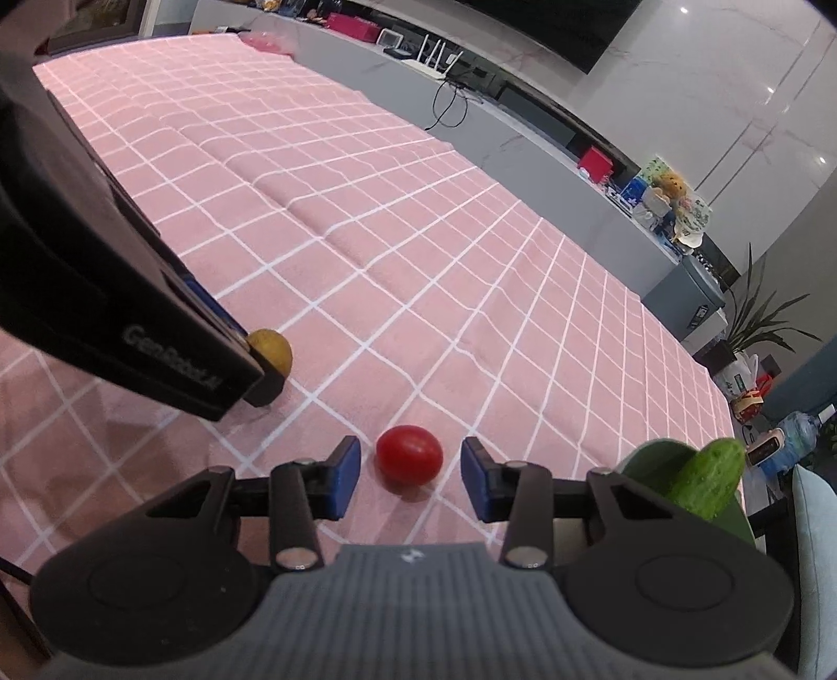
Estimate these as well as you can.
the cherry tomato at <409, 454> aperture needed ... 0.03 m
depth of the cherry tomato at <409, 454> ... 0.17 m
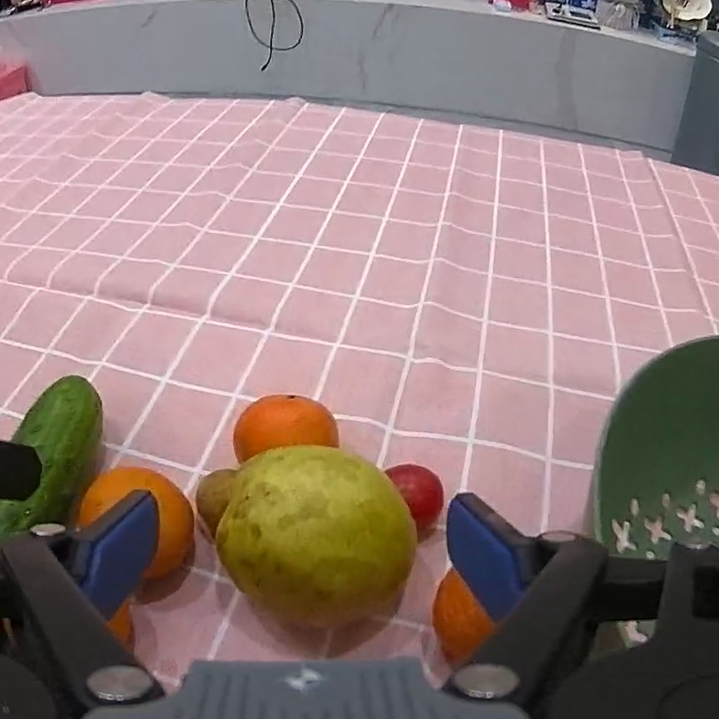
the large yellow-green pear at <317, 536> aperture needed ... 0.06 m
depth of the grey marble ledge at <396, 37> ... 1.50 m
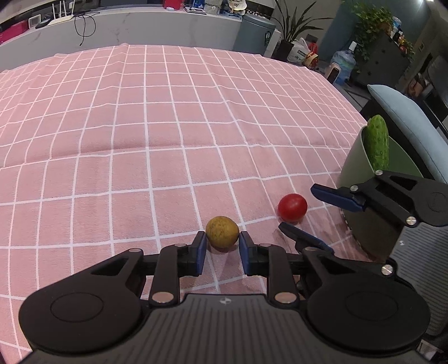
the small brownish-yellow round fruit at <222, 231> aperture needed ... 0.03 m
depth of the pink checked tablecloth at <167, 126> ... 0.23 m
